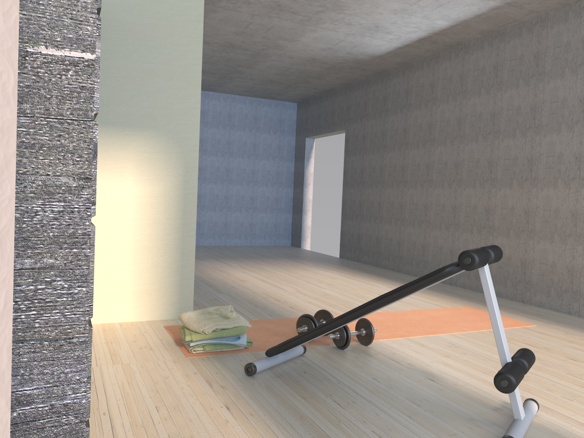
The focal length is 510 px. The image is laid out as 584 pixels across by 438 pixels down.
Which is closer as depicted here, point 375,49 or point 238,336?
point 238,336

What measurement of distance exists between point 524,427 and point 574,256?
2.92 m

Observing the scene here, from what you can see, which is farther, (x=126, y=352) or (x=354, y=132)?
(x=354, y=132)

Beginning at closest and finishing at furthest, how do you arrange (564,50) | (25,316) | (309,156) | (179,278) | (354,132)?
(25,316) → (179,278) → (564,50) → (354,132) → (309,156)

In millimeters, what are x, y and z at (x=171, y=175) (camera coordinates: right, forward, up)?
(-866, 3647, 315)

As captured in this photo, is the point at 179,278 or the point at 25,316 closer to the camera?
the point at 25,316

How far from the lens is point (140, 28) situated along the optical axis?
3502 mm

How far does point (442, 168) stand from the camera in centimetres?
601

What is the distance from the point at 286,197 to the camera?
979 cm

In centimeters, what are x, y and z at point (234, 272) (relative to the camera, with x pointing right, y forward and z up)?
(-70, 612, -64)

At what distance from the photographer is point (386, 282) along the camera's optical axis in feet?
19.2

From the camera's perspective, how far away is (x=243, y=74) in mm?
7699

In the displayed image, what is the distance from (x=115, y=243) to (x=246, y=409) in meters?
1.80

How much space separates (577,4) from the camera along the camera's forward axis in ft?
14.7

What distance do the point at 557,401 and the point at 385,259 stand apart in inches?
180

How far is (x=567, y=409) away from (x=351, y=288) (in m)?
3.08

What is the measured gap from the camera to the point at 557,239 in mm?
4600

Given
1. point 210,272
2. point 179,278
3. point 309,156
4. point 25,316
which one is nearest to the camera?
point 25,316

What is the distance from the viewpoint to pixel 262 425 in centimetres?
205

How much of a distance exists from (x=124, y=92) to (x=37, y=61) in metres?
3.10

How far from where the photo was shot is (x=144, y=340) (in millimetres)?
3139

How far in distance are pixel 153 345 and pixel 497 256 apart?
2.01 meters

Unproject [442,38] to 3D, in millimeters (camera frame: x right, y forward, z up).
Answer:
(1667, 5609, 2002)
